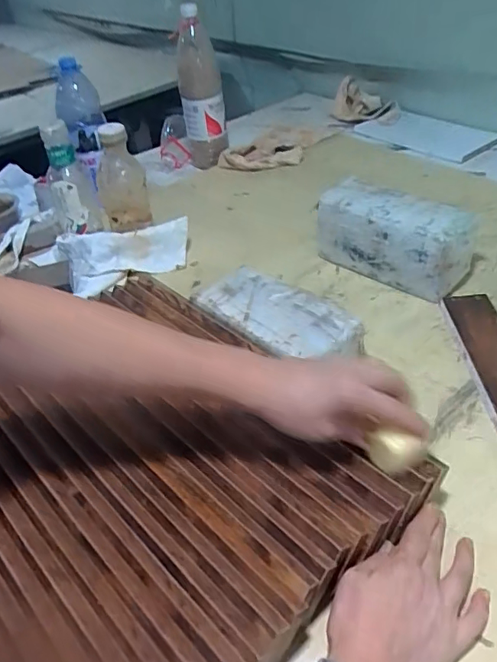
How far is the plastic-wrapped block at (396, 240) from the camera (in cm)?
75.3
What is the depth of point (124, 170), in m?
0.764
